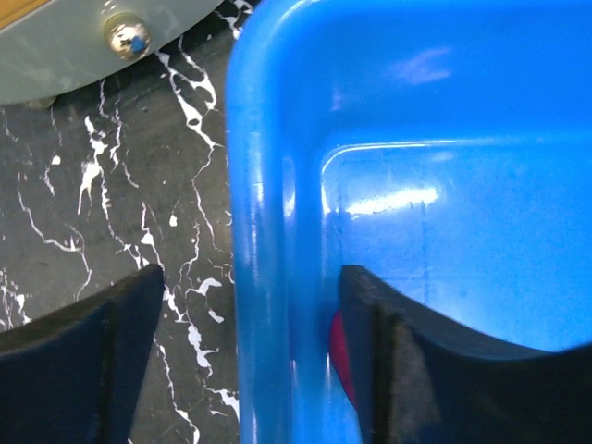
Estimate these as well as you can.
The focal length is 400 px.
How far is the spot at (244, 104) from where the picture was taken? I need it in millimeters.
133 mm, roughly.

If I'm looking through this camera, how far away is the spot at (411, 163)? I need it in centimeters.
25.4 cm, roughly.

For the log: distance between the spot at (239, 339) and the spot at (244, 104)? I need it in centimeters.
My estimate is 7.9 cm.

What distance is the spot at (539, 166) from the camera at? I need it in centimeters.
Roughly 25.3 cm from the viewpoint.

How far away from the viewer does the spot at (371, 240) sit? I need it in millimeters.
Around 253 mm.

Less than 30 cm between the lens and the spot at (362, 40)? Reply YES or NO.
YES

